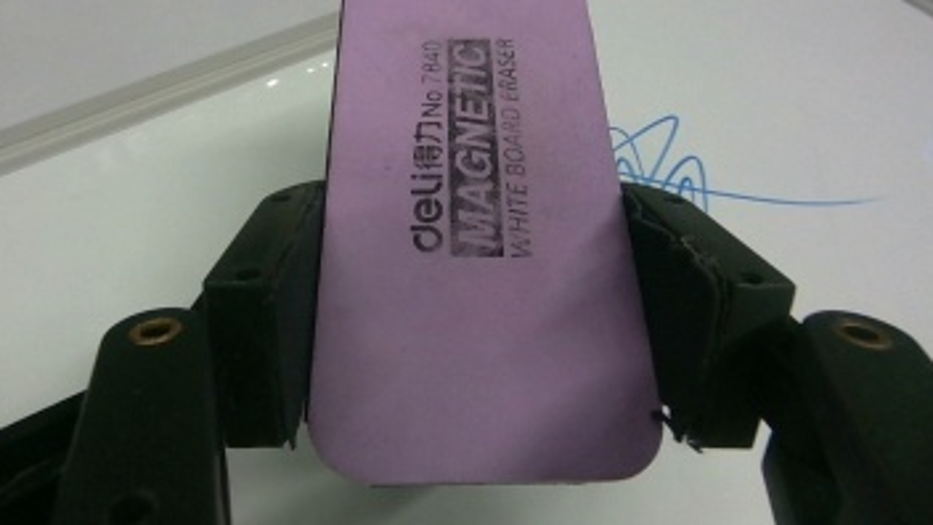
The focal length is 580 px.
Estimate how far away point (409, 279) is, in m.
0.085
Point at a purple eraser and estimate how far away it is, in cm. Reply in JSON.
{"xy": [483, 372], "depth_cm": 8.1}
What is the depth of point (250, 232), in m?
0.081
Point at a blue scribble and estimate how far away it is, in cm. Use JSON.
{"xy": [674, 173], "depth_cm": 20.2}
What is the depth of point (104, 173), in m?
0.181
